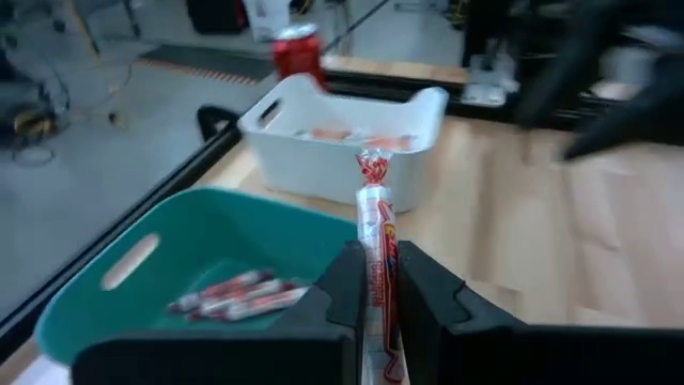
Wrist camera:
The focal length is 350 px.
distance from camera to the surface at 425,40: 2.98 m
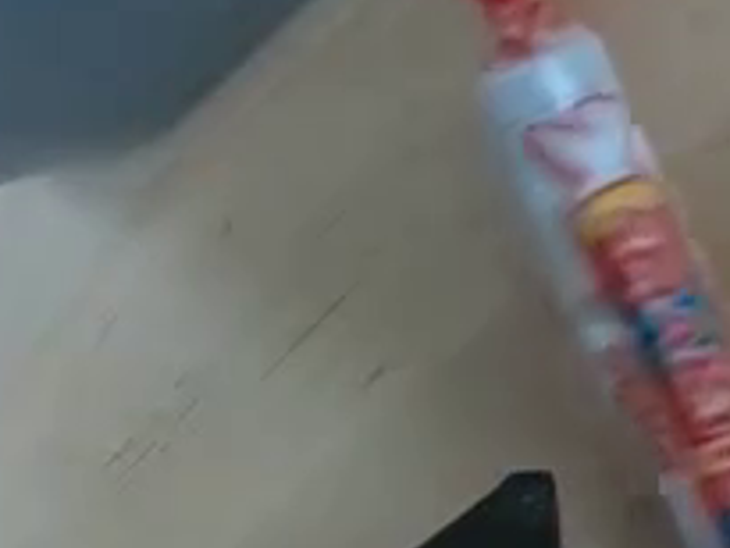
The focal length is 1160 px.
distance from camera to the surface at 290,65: 0.11 m
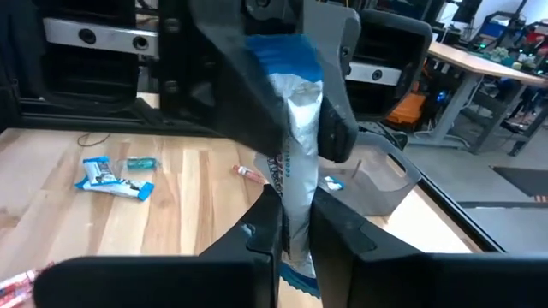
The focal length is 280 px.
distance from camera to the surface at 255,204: 0.09 m
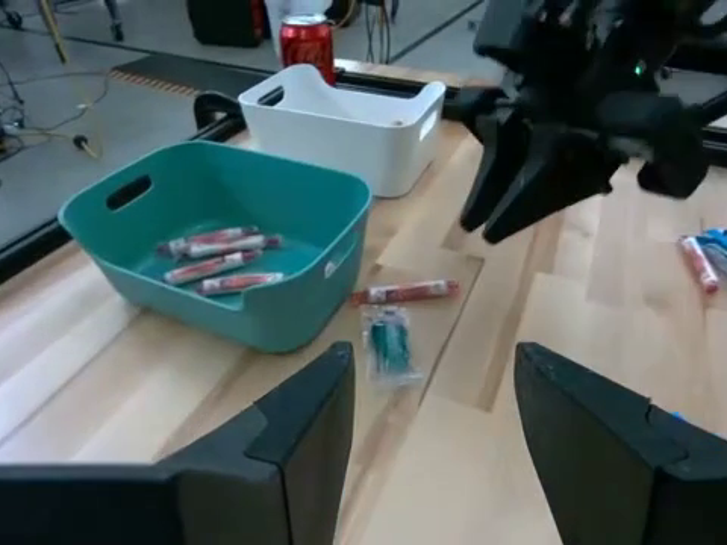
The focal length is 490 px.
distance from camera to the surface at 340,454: 0.09 m
